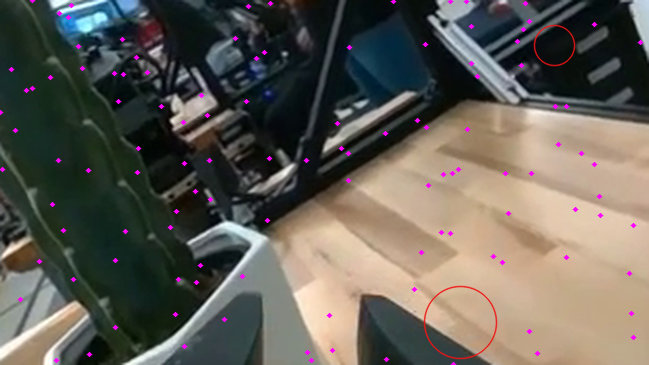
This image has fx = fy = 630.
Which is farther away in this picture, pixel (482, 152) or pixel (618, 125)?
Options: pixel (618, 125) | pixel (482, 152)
pixel (482, 152)
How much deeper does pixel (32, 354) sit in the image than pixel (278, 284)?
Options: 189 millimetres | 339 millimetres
339 millimetres
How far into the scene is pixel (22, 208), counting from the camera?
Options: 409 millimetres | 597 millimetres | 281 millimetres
281 millimetres
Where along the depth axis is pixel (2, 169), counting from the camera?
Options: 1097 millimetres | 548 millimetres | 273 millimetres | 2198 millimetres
273 millimetres
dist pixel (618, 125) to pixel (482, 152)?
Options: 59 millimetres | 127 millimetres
127 millimetres
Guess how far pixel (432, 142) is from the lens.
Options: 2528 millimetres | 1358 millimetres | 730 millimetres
730 millimetres
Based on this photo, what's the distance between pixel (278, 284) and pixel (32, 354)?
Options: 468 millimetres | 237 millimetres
468 millimetres
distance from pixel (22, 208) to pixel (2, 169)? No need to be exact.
20 millimetres
